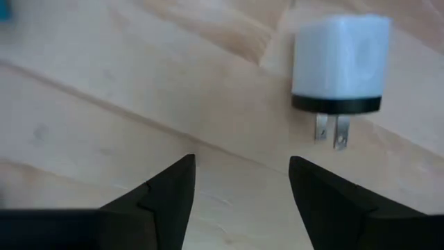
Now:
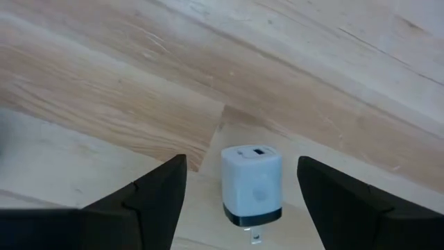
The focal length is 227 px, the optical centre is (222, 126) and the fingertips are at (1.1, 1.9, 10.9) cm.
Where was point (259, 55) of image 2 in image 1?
out of view
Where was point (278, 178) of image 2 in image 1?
[386, 51]
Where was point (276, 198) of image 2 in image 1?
[381, 78]
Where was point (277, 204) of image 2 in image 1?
[379, 89]
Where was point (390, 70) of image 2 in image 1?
out of view
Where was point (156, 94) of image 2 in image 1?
out of view
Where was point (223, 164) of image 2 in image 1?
[297, 47]
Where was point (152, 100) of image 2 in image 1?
out of view
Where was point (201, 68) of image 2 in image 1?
out of view
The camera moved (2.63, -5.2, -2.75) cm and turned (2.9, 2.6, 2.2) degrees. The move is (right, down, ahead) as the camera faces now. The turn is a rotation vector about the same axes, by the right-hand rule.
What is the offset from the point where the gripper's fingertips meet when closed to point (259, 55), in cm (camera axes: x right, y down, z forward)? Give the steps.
Match in image 1: out of view, so can't triangulate
Depth by eye ≈ 12.7 cm
Right of the camera = (x - centre x) · depth / focal length = (259 - 222) · 12.7 / 227 = 2.1 cm
Down from the camera = (y - centre y) · depth / focal length = (55 - 126) · 12.7 / 227 = -4.0 cm
From the fingertips = (right, down, depth) - fingertips = (2.1, -4.0, 12.7) - (1.1, 1.9, 10.9) = (1.0, -5.9, 1.8) cm
Would the fingertips close on that exact spot? no
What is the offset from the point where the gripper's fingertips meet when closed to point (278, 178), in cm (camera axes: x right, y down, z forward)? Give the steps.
Match in image 1: (386, 51)
Lens distortion: small
Without the rotation = (386, 51) rotated by (-2.9, -2.6, -2.2) degrees = (366, 60)
Parallax in y = 60 - 178 = -118 px
Pixels from centre = 60 - 126 = -66 px
Depth = (focal length · move down - pixels from centre · move ahead) / parallax = (227 · (-5.2) - (-66) · (-2.75)) / (-118) = (-1180.4 - 181.5) / (-118) = -1361.9 / (-118) = 11.5 cm
Right of the camera = (x - centre x) · depth / focal length = (278 - 222) · 11.5 / 227 = 2.8 cm
Down from the camera = (y - centre y) · depth / focal length = (178 - 126) · 11.5 / 227 = 2.6 cm
From the fingertips = (right, down, depth) - fingertips = (2.8, 2.6, 11.5) - (1.1, 1.9, 10.9) = (1.7, 0.7, 0.6) cm
Would the fingertips close on that exact spot? yes
